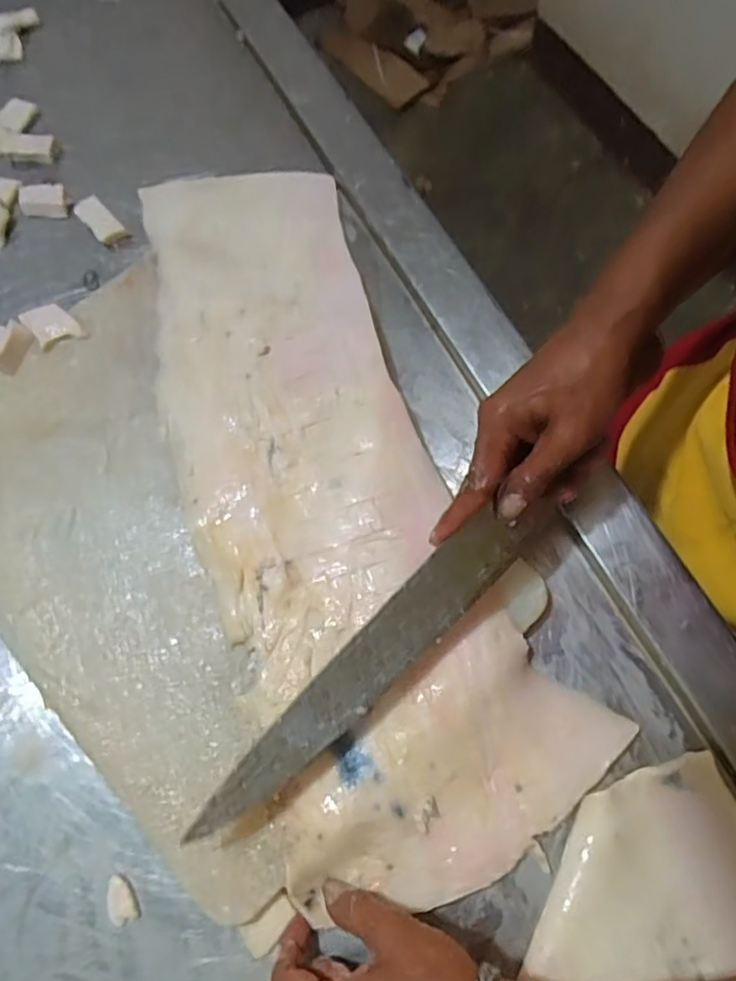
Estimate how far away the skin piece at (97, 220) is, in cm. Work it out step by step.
Edge pixels: (81, 200), (117, 242)
True size ≈ 5.1 cm
Size in the image = √((117 - 81)² + (242 - 200)²) = 55 px
Focal length ≈ 640 px
Depth = focal length × true size / size in the image = 640 × 5.1 / 55 = 59.3 cm
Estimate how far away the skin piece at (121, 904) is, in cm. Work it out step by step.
Edge pixels: (113, 874), (129, 923)
True size ≈ 3.3 cm
Size in the image = √((129 - 113)² + (923 - 874)²) = 52 px
Depth = focal length × true size / size in the image = 640 × 3.3 / 52 = 40.6 cm
